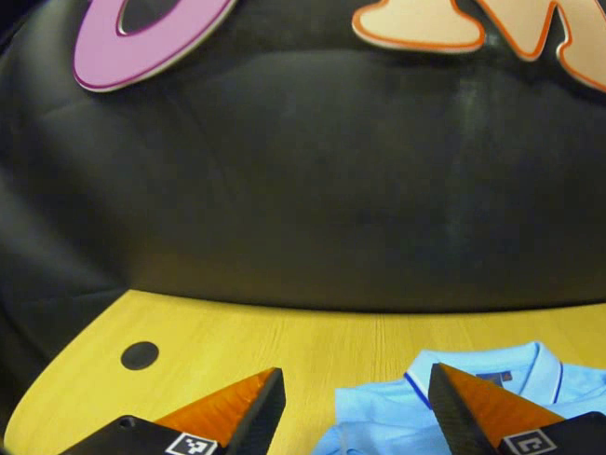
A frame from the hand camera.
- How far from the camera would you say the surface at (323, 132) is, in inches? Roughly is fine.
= 9
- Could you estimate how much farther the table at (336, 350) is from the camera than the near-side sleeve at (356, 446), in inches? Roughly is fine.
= 5
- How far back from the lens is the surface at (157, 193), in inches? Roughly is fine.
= 11
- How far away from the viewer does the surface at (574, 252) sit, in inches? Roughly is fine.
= 9
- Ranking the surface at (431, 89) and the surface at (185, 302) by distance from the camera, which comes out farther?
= surface at (185, 302)
